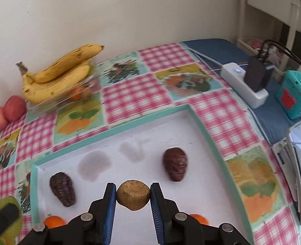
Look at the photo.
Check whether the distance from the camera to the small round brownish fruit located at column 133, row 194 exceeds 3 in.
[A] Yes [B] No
[A]
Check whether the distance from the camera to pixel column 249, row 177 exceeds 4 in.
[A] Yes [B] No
[A]
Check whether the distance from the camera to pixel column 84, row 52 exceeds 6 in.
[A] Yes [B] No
[A]
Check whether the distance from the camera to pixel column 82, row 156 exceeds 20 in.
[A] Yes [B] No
[B]
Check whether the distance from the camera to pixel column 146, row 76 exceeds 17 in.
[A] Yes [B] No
[B]
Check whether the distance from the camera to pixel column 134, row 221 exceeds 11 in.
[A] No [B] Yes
[A]
